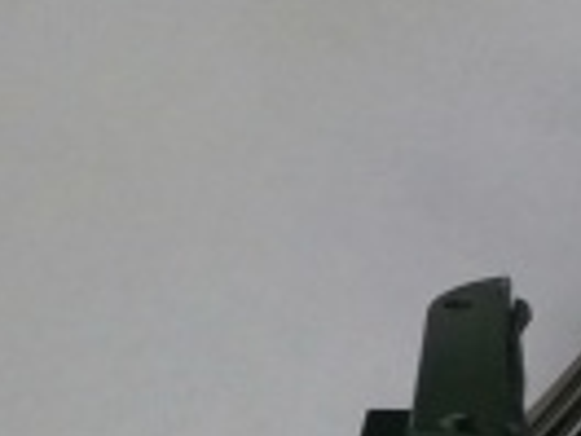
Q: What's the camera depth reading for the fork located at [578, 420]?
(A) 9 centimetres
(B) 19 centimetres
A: A
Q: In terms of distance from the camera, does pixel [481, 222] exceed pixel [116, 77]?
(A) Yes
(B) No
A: B
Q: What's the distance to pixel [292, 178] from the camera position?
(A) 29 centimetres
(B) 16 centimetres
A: B
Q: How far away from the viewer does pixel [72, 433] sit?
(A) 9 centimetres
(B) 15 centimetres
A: B
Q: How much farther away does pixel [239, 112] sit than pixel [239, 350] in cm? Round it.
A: 3 centimetres
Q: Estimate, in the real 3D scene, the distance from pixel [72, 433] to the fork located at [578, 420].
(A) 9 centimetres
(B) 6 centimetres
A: A
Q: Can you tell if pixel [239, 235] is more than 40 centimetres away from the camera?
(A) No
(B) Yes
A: A
